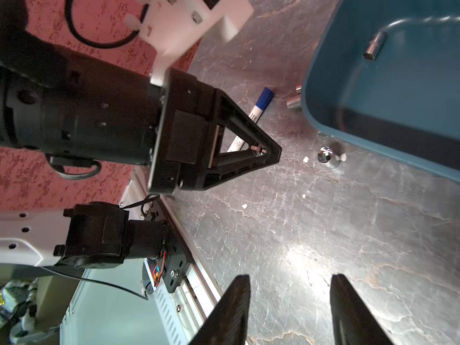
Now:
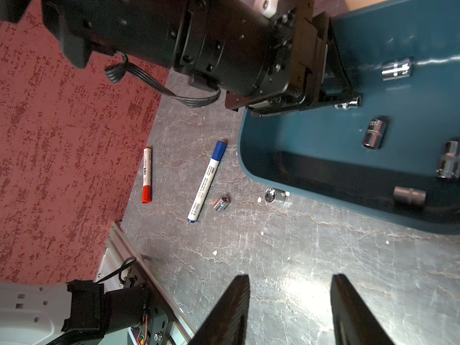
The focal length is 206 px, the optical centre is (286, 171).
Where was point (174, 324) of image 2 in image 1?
[191, 266]
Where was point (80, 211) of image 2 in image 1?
hidden
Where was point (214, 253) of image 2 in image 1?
[244, 206]
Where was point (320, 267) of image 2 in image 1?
[372, 246]
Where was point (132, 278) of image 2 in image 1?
[153, 212]
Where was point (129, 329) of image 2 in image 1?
[145, 259]
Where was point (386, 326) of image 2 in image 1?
[452, 330]
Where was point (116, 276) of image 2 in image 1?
[138, 208]
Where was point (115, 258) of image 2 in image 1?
[138, 191]
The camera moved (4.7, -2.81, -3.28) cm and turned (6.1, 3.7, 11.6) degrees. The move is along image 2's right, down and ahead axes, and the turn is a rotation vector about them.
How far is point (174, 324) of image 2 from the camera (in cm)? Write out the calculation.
Match in image 1: (191, 266)
Lens distortion: small, but non-square pixels can throw off triangulation
Depth by eye ≈ 35.0 cm
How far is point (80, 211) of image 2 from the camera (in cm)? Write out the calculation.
Match in image 1: hidden, so can't triangulate
Depth by eye ≈ 55.5 cm
